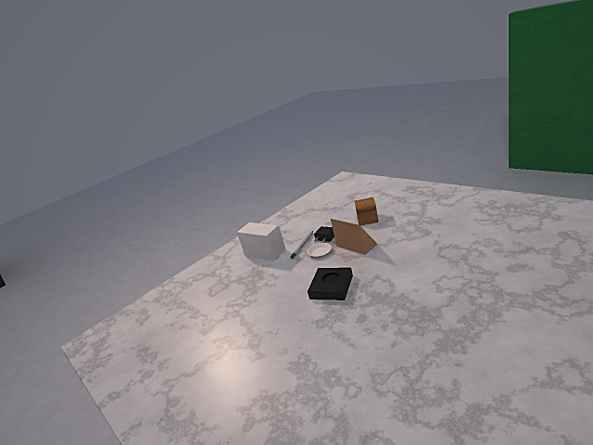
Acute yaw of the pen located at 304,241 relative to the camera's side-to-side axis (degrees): 63
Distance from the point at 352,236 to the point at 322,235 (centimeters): 9.2
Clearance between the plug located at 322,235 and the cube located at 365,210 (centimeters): 5.4
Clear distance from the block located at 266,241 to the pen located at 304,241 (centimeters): 2.8
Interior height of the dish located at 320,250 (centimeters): 0.6
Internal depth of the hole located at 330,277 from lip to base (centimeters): 0.4
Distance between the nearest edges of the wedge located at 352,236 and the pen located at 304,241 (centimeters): 7.5
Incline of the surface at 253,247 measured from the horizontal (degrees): 90
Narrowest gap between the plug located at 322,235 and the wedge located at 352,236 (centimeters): 2.3
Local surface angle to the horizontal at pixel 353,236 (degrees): 90
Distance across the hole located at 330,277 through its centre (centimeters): 3.2
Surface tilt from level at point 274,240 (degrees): 90
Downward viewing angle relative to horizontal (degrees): 26
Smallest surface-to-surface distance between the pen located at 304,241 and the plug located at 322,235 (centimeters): 1.6
